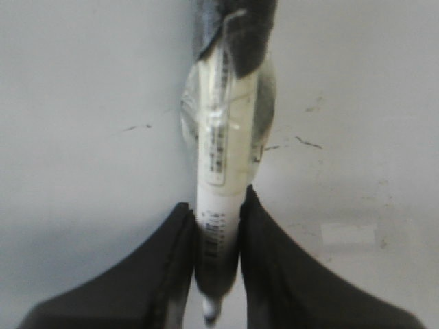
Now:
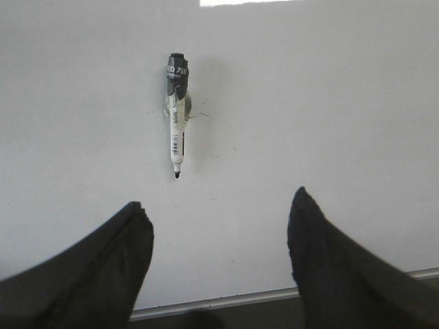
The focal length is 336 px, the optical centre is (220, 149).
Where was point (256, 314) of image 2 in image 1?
out of view
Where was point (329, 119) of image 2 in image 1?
out of view
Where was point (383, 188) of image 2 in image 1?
out of view
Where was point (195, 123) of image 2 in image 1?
[278, 166]
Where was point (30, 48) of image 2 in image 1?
out of view
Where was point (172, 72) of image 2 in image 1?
out of view
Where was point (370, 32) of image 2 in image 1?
out of view
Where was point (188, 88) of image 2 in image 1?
[273, 62]
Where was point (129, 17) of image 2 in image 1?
out of view
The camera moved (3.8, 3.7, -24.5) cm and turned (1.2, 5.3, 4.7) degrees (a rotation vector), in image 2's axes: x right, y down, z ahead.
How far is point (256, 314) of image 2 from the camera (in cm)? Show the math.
Match in image 1: out of view, so can't triangulate
Depth by eye ~ 48.0 cm
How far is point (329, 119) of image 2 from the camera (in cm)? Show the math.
Match in image 1: out of view, so can't triangulate
Depth by eye ~ 38.9 cm
